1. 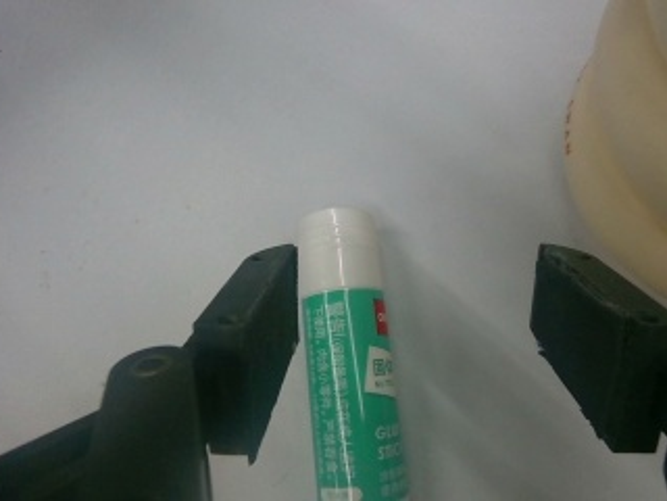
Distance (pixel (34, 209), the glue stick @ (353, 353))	16cm
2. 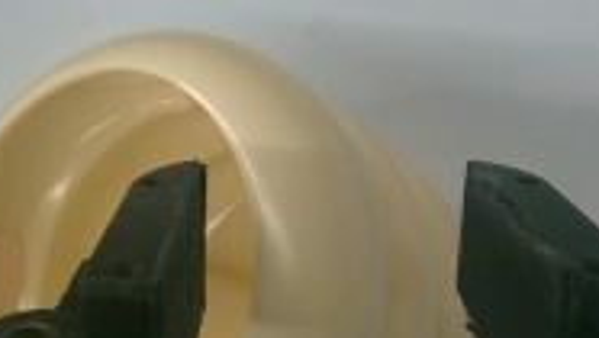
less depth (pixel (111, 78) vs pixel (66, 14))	pixel (111, 78)
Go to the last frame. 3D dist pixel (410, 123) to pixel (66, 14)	16cm
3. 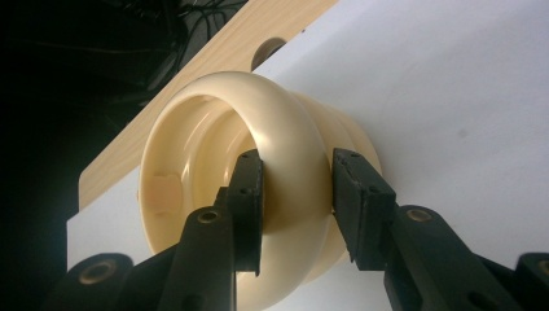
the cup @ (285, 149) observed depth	9cm
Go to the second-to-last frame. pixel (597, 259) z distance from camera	7cm
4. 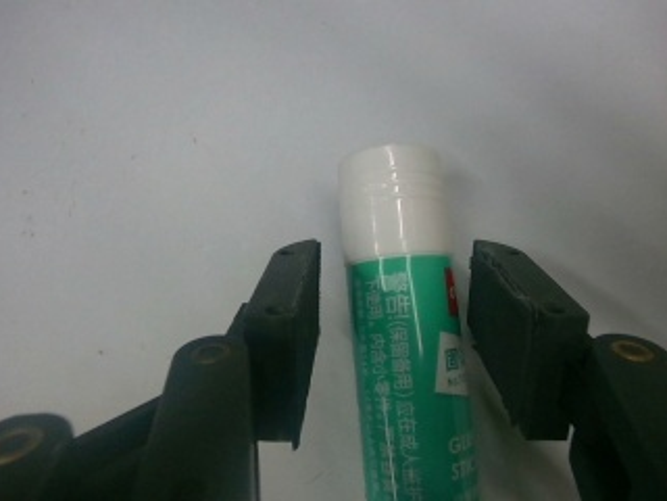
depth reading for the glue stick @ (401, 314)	9cm
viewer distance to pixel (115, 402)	14cm
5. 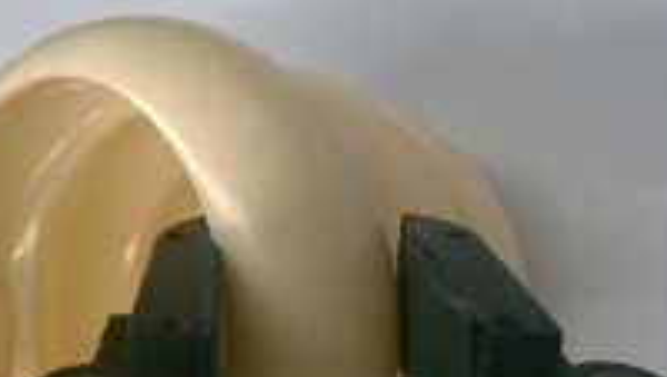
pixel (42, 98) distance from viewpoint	13cm
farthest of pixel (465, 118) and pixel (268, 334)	pixel (465, 118)
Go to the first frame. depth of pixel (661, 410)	6cm
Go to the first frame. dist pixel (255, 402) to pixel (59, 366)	14cm
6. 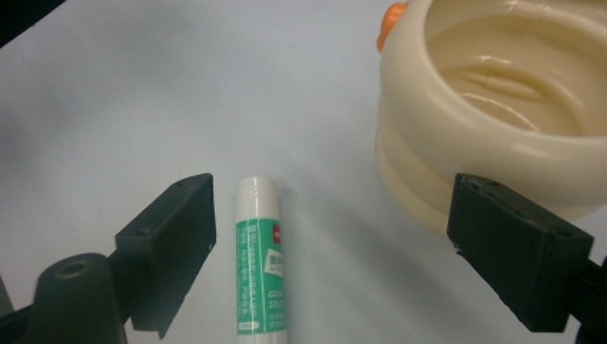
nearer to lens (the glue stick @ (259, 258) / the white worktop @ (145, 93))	the glue stick
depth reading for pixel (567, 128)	15cm
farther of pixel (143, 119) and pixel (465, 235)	pixel (143, 119)
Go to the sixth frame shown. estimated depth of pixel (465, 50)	16cm
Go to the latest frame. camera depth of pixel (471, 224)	8cm
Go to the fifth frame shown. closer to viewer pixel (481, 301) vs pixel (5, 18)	pixel (481, 301)
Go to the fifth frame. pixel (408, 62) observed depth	21cm
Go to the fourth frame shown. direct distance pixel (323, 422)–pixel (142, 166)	10cm
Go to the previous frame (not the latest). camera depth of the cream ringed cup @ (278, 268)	9cm
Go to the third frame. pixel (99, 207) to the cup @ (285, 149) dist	48cm
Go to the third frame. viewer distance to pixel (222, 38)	32cm
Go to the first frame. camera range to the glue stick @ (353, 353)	12cm
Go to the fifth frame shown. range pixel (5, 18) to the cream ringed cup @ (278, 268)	30cm
